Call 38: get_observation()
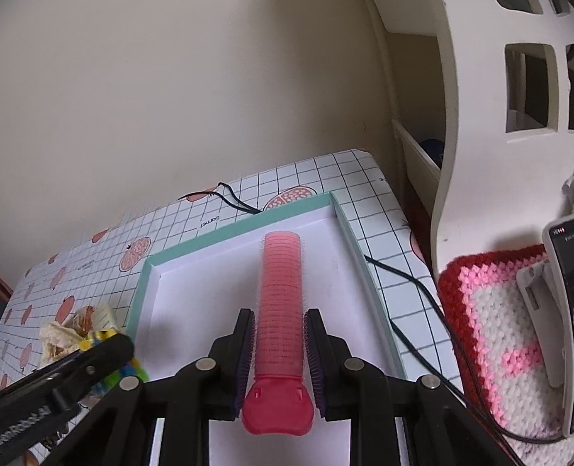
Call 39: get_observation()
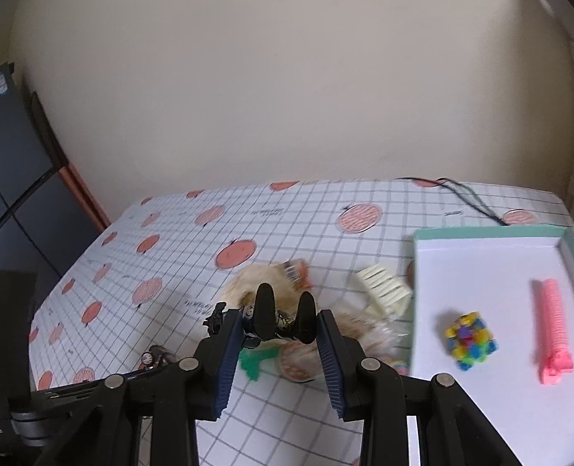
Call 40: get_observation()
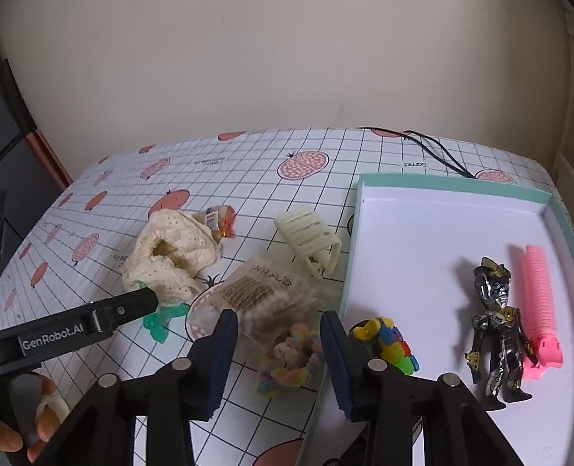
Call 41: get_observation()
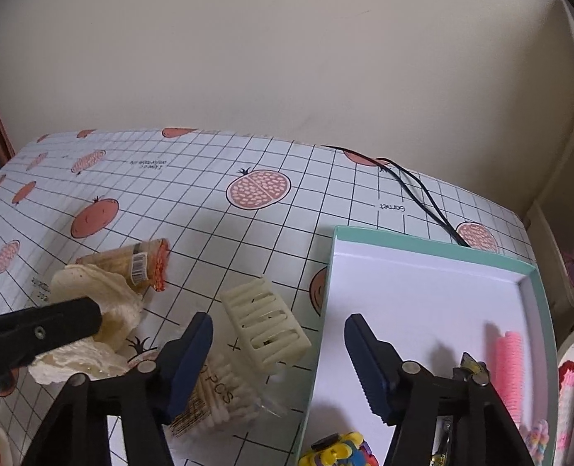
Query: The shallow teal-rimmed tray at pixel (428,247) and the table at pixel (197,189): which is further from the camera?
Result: The table
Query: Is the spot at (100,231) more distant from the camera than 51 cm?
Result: No
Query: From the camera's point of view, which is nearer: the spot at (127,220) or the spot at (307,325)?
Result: The spot at (307,325)
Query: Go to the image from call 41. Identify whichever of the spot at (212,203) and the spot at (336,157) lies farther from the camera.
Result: The spot at (336,157)
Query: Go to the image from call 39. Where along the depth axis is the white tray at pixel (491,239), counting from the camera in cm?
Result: Around 23.2 cm
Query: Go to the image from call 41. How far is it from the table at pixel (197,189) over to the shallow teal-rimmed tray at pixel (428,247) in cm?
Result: Around 23.7 cm
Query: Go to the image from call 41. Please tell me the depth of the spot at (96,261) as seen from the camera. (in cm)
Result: Around 17.0 cm
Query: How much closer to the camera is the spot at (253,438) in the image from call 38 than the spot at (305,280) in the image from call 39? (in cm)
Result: 16.6 cm
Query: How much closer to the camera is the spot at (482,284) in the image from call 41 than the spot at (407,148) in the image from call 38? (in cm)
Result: 16.4 cm
